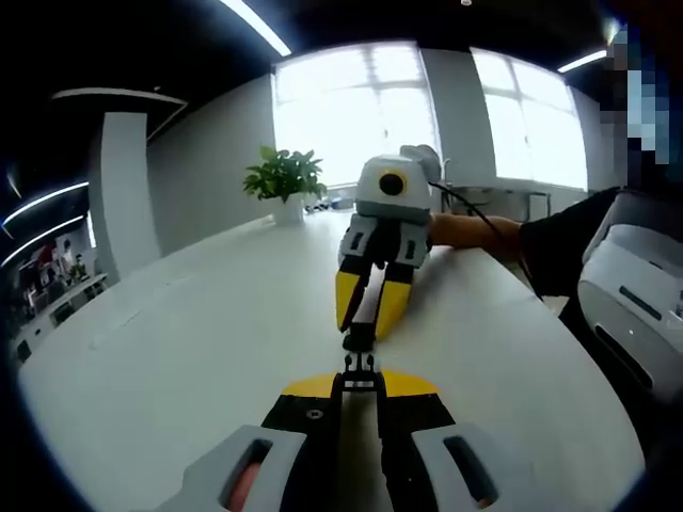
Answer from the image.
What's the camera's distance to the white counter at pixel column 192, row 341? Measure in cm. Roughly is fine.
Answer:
The white counter at pixel column 192, row 341 sits about 19 cm away.
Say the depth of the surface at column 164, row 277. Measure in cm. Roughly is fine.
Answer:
Depth: 47 cm.
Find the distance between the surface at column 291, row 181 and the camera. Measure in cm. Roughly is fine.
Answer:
That's 97 cm.
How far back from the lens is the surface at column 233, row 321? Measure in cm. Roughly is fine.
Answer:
Maybe 23 cm.
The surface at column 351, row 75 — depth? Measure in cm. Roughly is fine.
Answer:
The surface at column 351, row 75 sits about 202 cm away.
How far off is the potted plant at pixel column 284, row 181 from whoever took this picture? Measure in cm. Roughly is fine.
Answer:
97 cm, roughly.
